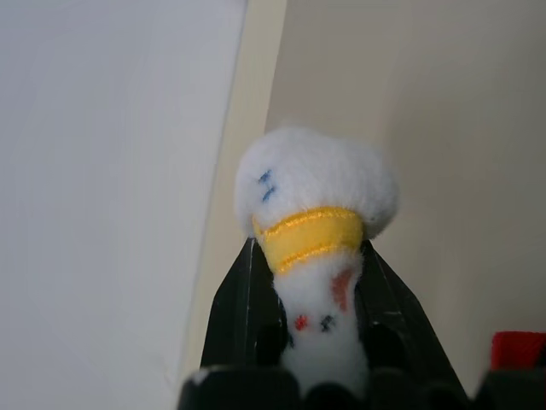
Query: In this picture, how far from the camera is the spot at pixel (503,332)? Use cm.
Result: 11.0 cm
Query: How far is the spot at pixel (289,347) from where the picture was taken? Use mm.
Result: 61 mm
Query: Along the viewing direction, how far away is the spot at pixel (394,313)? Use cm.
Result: 6.3 cm
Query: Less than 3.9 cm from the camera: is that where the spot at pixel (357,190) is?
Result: nope
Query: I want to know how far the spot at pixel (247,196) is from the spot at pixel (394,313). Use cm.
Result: 3.8 cm
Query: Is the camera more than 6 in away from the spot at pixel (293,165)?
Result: nope
